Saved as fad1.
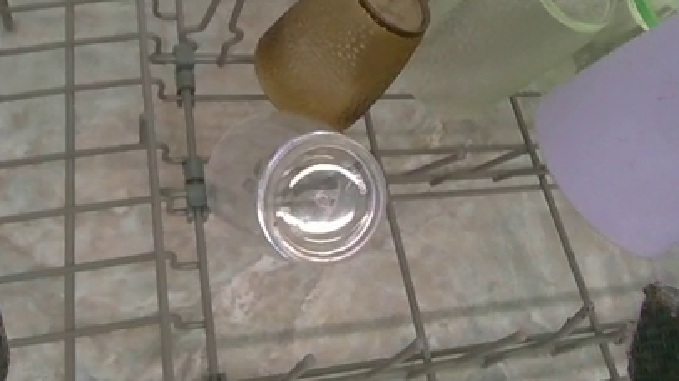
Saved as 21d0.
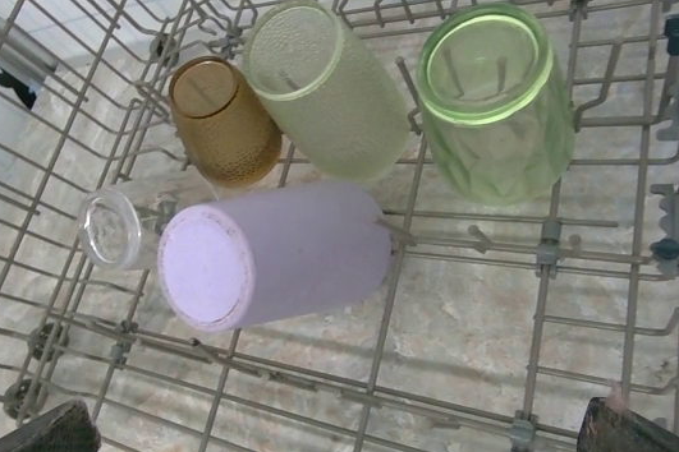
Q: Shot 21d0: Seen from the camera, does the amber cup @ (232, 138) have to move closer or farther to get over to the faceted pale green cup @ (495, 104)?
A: Closer.
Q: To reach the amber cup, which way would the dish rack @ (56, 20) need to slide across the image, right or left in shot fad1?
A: Right.
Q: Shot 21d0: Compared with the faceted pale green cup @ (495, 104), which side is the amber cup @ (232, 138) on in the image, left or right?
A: Left.
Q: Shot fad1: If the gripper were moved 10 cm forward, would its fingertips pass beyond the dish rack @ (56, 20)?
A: Nope.
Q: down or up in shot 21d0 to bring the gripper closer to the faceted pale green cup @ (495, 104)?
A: Up.
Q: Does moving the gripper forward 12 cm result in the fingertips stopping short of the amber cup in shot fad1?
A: Yep.
